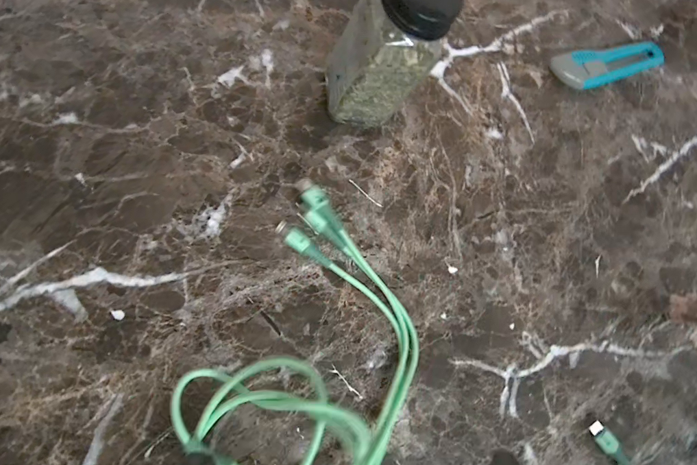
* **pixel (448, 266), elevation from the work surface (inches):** 0.0
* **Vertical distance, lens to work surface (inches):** 10.4
